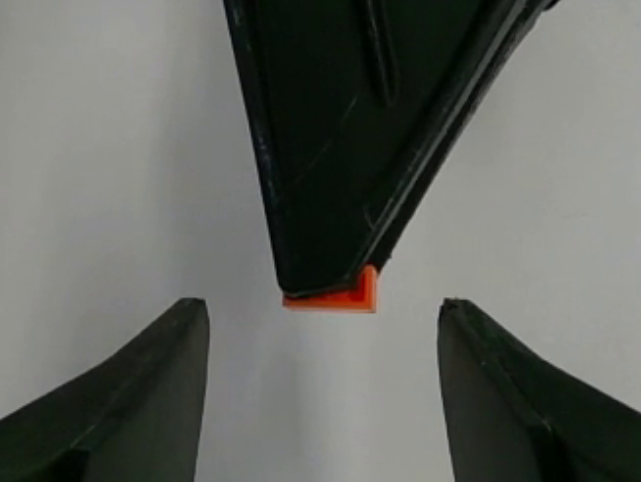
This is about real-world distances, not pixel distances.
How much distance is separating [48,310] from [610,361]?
241 millimetres

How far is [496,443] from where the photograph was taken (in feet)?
0.321

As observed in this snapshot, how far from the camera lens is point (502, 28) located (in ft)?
0.425

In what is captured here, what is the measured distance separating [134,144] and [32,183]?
4.7 centimetres

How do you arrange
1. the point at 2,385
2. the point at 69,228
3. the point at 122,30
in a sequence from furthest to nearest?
the point at 122,30
the point at 69,228
the point at 2,385

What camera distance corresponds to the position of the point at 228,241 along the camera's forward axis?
338 millimetres

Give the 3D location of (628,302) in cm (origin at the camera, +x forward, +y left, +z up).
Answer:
(35.4, -14.2, -2.8)

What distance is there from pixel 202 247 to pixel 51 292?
0.064 metres

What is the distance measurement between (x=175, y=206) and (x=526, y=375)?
0.255 meters

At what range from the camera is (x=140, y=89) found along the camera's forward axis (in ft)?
1.195

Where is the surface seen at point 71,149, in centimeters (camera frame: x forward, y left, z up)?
(34.6, 11.1, 4.1)

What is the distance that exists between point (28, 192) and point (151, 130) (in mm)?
61

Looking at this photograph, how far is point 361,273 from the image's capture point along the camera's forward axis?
13.1cm

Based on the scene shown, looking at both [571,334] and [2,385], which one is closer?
[2,385]

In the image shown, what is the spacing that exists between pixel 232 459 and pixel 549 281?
162mm

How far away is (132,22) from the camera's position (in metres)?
0.380

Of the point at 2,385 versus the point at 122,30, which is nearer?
the point at 2,385

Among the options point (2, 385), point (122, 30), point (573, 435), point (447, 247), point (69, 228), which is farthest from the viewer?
point (122, 30)

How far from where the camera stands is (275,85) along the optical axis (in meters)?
0.132

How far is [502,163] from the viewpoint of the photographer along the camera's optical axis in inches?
14.80

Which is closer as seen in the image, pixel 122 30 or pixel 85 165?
pixel 85 165

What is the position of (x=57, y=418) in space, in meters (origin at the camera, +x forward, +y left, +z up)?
(0.092, 0.031, -0.021)

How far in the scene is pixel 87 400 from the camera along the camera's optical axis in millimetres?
97
